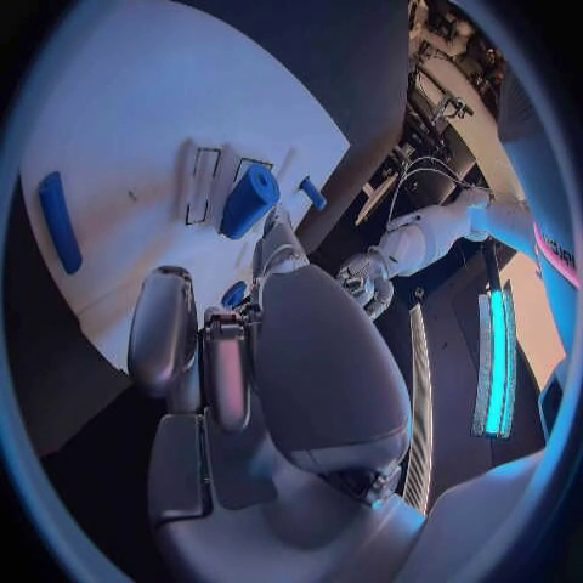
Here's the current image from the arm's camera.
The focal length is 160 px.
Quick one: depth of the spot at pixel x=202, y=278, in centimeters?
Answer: around 21.4 centimeters
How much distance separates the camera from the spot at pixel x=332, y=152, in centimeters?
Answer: around 22.5 centimeters
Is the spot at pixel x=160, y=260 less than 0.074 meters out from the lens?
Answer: no
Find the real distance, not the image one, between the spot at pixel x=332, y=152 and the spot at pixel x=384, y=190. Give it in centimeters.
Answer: around 147.1 centimeters
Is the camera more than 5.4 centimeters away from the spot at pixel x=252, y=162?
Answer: yes
